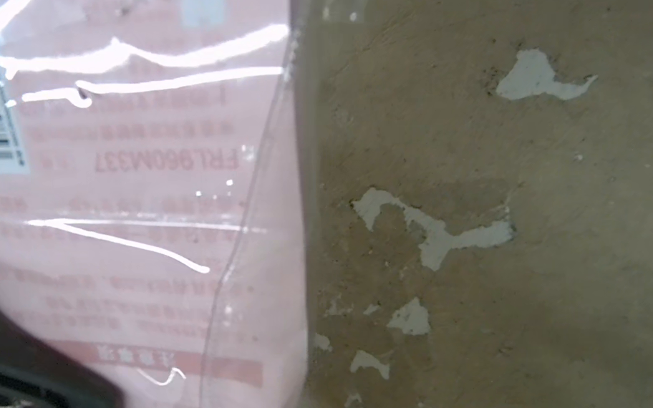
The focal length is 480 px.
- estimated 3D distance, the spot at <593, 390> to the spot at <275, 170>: 134 mm
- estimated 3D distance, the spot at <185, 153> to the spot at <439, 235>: 137 mm
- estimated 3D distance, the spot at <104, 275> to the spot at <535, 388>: 141 mm
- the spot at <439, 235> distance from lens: 199 mm
